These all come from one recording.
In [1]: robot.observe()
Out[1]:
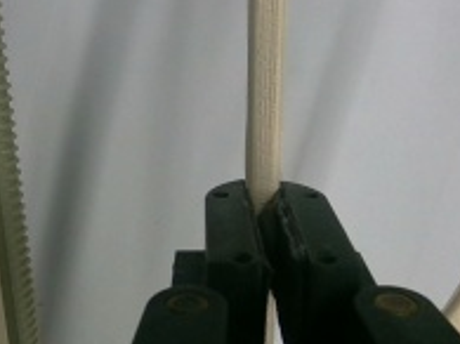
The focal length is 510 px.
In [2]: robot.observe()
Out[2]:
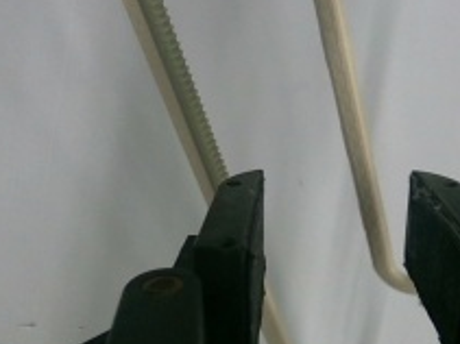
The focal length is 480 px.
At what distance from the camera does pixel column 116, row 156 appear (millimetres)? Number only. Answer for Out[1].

193

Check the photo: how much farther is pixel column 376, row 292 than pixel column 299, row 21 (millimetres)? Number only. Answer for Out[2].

47

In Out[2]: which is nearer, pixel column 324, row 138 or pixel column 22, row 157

pixel column 22, row 157

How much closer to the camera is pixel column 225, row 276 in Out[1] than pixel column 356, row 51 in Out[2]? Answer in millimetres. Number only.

156

